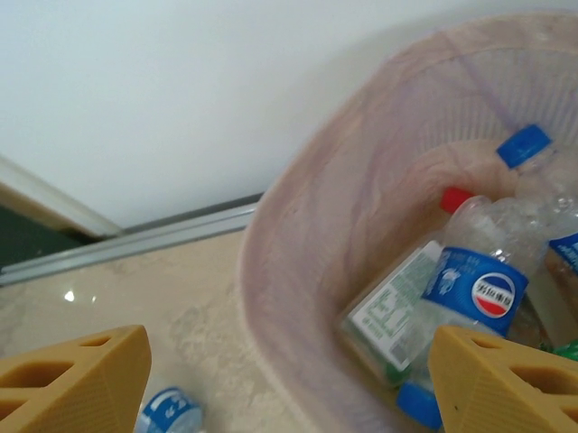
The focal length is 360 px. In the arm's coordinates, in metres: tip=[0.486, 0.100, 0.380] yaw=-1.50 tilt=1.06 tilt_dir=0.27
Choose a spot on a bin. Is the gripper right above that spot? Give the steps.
Bin: pixel (325, 225)
Where the gripper would land: (376, 395)
Gap right in the picture ≈ -0.019 m
Gap up in the picture ≈ 0.106 m
Picture right, in the arm's axes = (cos(yaw), sin(yaw)) = (cos(-1.50), sin(-1.50)) = (0.071, -0.997)
Picture up, in the arm's axes = (-sin(yaw), cos(yaw)) = (0.997, 0.071)
Move = gap right * picture right + gap up * picture up = -0.019 * (0.071, -0.997) + 0.106 * (0.997, 0.071) = (0.104, 0.026) m
Target = tip + move = (0.486, 0.100) + (0.104, 0.026) = (0.590, 0.126) m
Length of the move = sqrt(0.104^2 + 0.026^2) = 0.107 m
Lined up (within 0.02 m)? 0.107 >= 0.02, so no
